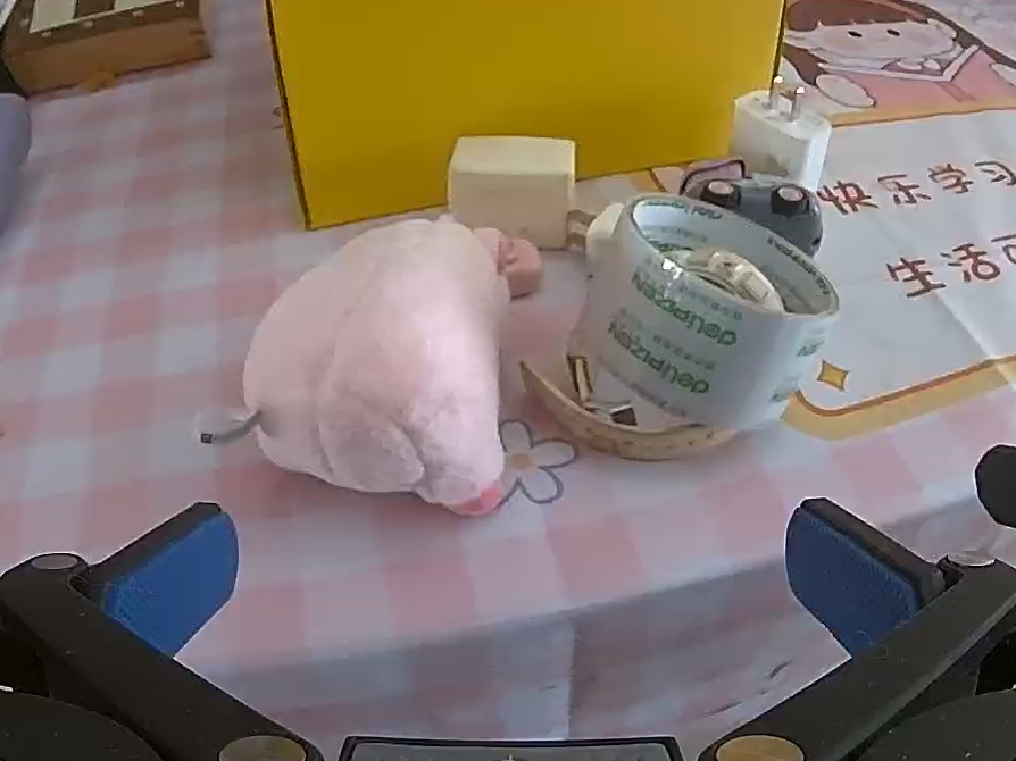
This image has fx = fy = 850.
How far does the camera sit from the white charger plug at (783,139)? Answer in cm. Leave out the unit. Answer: 35.9
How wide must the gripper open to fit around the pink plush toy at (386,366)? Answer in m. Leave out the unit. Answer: 0.075
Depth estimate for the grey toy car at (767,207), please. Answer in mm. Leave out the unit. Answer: 334
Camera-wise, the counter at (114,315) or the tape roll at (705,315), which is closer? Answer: tape roll
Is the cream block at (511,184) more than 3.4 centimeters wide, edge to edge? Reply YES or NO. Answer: YES.
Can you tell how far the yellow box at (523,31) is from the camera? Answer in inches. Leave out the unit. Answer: 13.7
